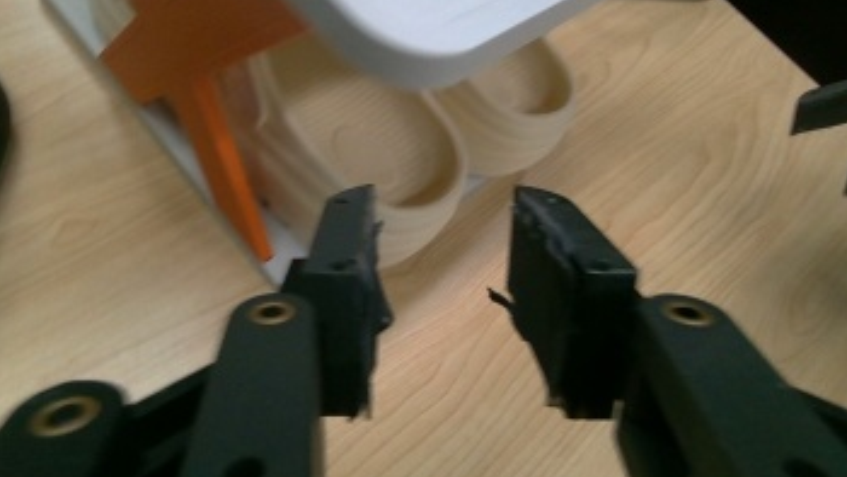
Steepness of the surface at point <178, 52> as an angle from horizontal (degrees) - 86 deg
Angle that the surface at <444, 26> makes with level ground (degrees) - 3 deg
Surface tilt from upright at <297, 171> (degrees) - 25 deg
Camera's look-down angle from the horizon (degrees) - 57 deg
